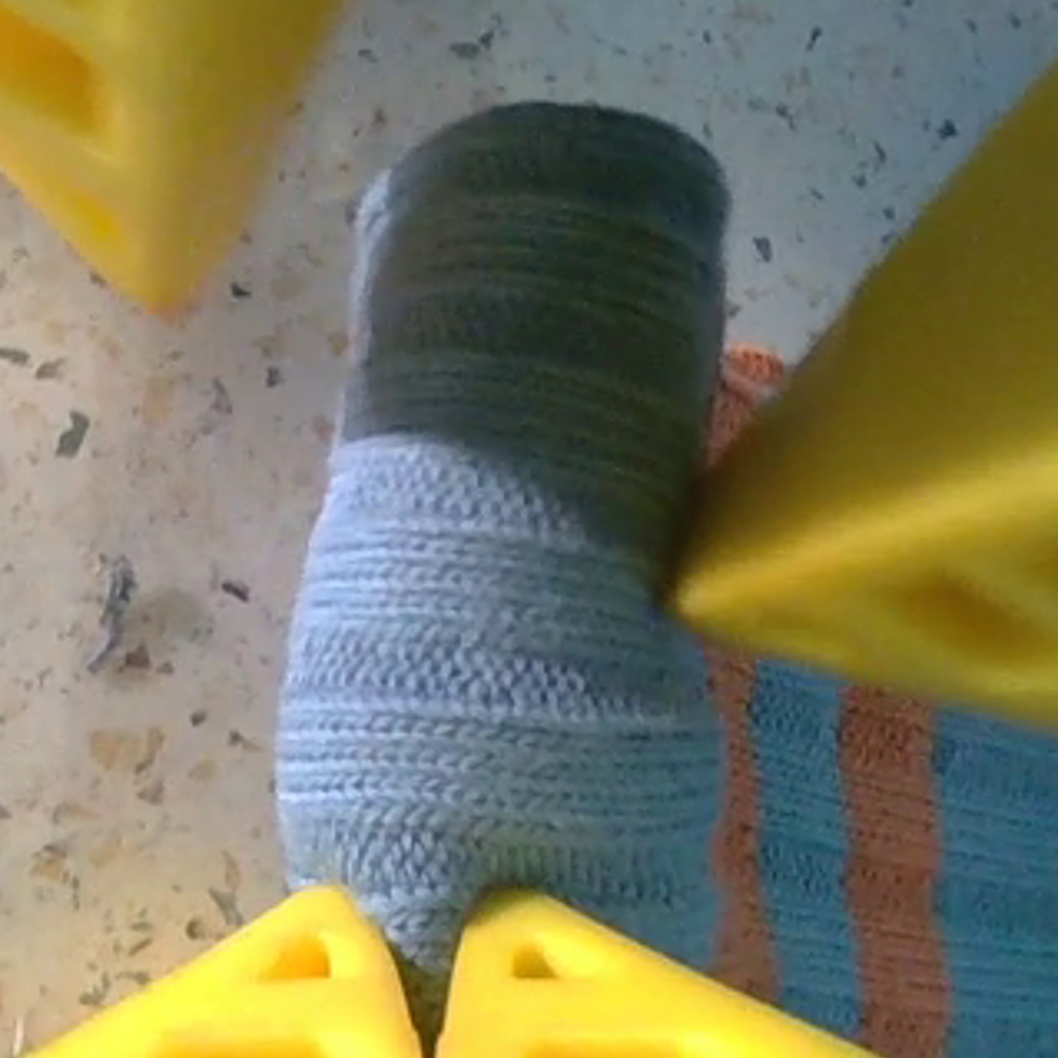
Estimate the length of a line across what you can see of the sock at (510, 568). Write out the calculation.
Actual size: about 2.6 cm
Opposite edges: (305, 566), (664, 570)
Apparent size = sqrt((664 - 305)^2 + (570 - 566)^2) = 359 px
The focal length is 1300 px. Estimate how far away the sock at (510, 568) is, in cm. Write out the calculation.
Distance = focal length * actual size / apparent size = 1300 * 2.6 / 359 = 9.4 cm
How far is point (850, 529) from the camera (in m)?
0.076
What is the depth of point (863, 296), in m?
0.094
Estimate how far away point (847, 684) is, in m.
0.120
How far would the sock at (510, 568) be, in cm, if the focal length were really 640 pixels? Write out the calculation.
Distance = focal length * actual size / apparent size = 640 * 2.6 / 359 = 4.6 cm
